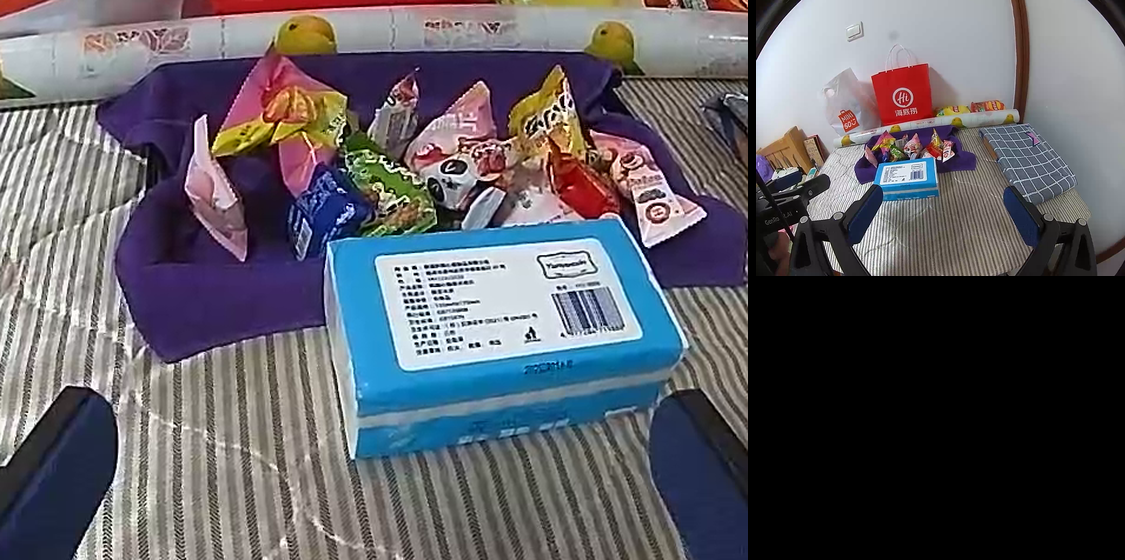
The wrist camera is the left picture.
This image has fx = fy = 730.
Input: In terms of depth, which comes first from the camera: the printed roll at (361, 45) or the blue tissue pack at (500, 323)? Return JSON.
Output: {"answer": "blue tissue pack"}
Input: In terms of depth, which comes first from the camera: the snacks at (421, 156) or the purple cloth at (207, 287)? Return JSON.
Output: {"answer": "purple cloth"}
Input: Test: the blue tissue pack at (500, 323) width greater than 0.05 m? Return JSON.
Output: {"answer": true}
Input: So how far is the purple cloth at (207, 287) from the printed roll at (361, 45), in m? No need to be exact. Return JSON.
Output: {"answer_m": 0.24}
